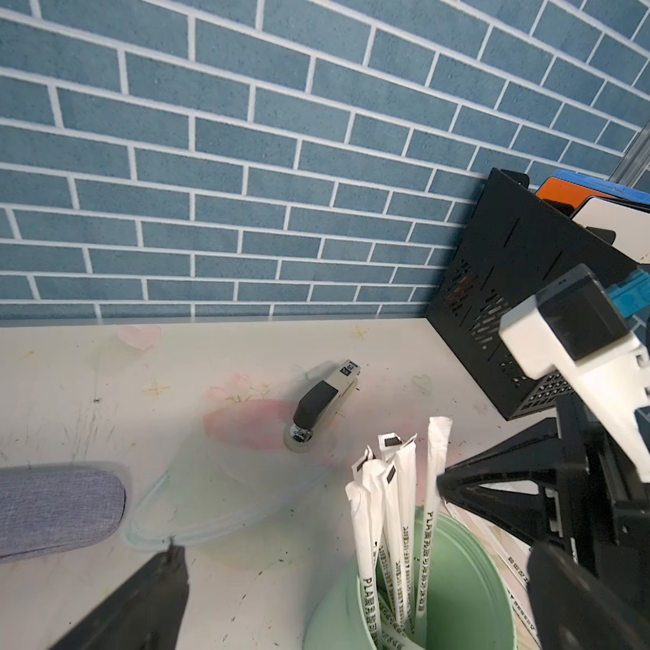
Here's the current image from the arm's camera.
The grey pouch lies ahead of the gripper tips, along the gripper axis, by 143mm.
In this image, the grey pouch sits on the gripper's left.
